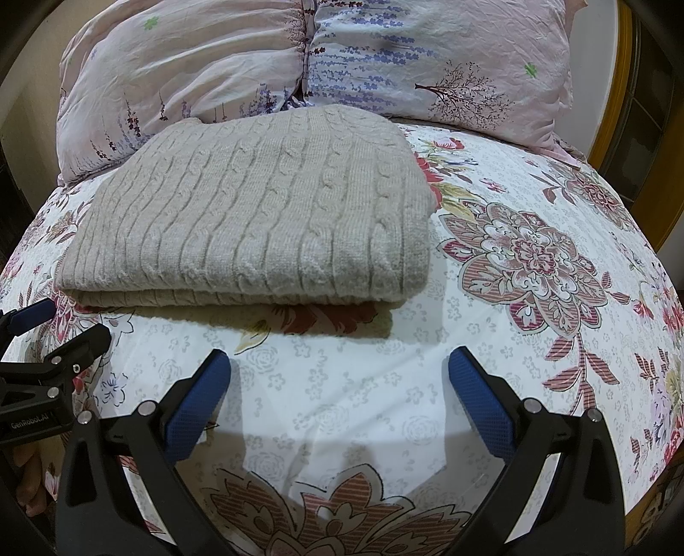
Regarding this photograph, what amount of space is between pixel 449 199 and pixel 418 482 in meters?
0.192

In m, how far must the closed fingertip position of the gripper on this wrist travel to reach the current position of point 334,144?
0.122

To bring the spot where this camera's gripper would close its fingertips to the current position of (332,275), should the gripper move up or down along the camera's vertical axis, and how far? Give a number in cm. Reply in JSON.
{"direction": "up", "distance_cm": 3.8}

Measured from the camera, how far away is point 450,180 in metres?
0.210

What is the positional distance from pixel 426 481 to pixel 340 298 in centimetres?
8.8

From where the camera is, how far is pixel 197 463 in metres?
0.080

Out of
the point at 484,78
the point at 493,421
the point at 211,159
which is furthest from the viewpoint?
the point at 484,78

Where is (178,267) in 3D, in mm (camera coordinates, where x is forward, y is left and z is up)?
(99, 70, 5)

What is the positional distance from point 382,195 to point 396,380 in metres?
0.082

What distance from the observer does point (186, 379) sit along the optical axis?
7.8 cm

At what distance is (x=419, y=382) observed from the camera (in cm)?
10.2

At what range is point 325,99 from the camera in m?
0.290

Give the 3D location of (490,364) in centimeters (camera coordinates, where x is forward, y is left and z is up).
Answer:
(10.7, -7.2, -4.1)

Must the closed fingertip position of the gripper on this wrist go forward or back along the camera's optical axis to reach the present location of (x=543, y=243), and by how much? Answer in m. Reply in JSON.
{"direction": "forward", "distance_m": 0.035}

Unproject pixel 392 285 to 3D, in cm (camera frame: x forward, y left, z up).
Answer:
(9.5, -1.9, -0.2)

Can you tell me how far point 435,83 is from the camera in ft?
0.836

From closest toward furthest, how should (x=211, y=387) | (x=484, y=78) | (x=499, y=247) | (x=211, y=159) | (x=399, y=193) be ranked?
(x=211, y=387), (x=399, y=193), (x=211, y=159), (x=499, y=247), (x=484, y=78)

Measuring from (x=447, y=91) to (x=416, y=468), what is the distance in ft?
1.263

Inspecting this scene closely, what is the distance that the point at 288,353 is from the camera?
11.1 centimetres

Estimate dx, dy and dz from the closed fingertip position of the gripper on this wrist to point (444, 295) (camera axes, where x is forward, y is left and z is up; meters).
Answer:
(0.001, -0.053, 0.028)

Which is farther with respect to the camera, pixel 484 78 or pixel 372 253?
pixel 484 78

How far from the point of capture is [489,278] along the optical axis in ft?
0.461

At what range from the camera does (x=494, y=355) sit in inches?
4.32

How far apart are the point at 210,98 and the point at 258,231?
28.4 cm

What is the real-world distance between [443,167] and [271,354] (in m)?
0.229

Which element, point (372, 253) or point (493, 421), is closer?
point (493, 421)

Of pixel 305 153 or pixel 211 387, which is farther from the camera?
pixel 305 153
